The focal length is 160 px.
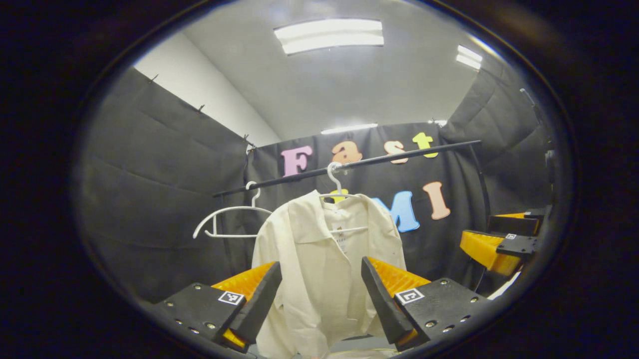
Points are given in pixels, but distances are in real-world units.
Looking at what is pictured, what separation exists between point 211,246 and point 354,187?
1.081 m

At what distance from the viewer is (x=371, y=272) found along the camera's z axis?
0.362ft

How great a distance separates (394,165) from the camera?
104.8 centimetres

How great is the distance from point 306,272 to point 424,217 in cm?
87.6

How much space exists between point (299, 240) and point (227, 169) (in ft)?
3.718

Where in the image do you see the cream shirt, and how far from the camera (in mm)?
(319, 259), 290 mm

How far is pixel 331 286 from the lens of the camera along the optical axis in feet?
0.890

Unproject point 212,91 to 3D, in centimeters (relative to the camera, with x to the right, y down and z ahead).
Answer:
(-110.7, -106.1, 113.7)

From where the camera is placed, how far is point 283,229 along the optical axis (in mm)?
297

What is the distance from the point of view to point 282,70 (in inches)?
58.23

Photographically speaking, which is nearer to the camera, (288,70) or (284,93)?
(288,70)

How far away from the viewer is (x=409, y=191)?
935 millimetres

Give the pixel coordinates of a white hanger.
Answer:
(337, 187)

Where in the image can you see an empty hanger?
[225,219]

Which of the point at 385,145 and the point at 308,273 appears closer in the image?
the point at 308,273

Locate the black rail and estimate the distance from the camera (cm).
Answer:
(399,155), 38.8 cm

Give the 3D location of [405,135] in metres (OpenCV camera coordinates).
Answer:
(0.693, -0.412, 1.095)

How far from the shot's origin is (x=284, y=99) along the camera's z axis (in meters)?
2.001

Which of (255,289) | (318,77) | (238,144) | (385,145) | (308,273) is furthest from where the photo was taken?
(318,77)

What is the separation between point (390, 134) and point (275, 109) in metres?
1.809

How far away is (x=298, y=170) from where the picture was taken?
128.6 centimetres
